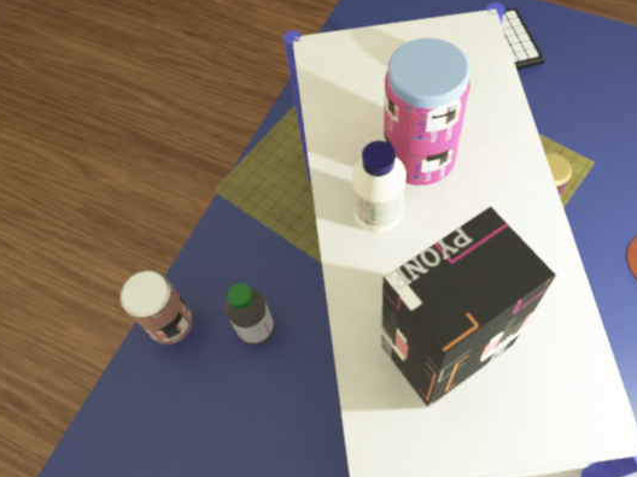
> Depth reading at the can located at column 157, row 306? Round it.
83 centimetres
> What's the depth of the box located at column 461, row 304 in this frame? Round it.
43 centimetres
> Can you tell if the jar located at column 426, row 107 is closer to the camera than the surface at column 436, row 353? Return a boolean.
false
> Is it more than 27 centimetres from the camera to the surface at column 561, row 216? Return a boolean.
true
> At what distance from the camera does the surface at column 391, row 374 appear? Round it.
57 centimetres
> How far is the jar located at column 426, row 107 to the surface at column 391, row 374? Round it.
24 centimetres
